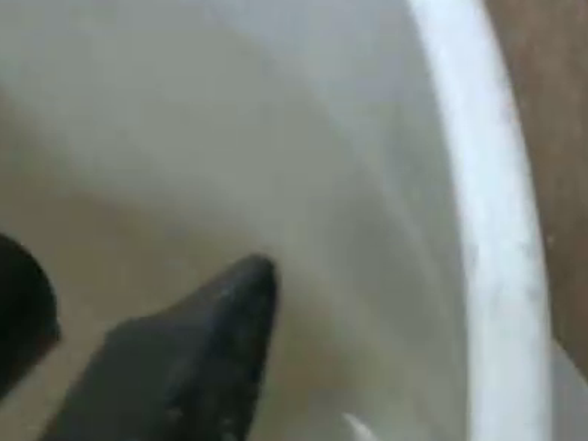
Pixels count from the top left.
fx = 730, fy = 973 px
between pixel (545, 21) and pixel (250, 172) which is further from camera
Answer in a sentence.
From the camera's viewpoint, the farther of pixel (545, 21) and pixel (250, 172) is pixel (545, 21).
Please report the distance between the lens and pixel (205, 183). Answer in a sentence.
Pixel (205, 183) appears at a camera distance of 0.258 m.
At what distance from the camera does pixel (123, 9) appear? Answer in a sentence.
Pixel (123, 9) lies at roughly 0.228 m from the camera.
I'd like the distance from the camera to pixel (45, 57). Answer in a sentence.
Seen from the camera, pixel (45, 57) lies at a depth of 0.243 m.
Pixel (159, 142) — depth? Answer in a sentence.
Pixel (159, 142) appears at a camera distance of 0.255 m.
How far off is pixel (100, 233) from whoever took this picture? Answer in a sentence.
In camera coordinates, pixel (100, 233) has a depth of 0.276 m.
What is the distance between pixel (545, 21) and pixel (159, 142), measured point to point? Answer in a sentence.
The estimated distance from pixel (159, 142) to pixel (545, 21) is 0.270 m.
